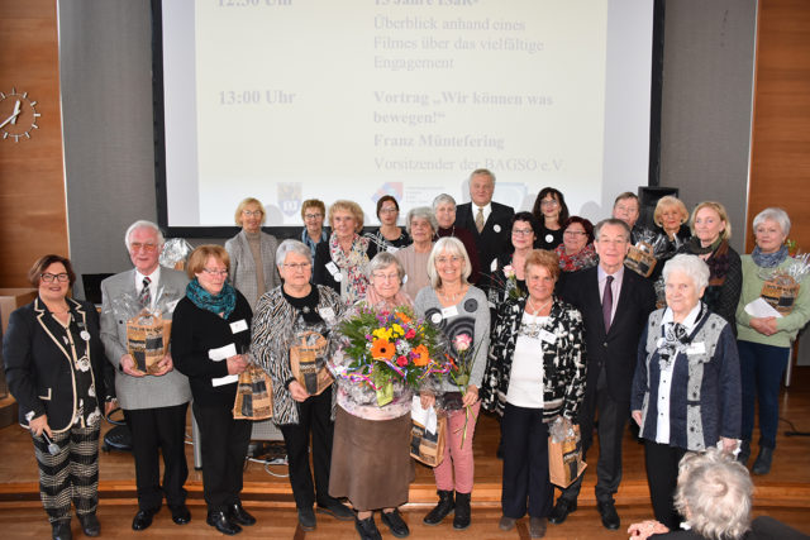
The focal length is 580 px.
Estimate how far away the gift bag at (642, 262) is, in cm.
365.6
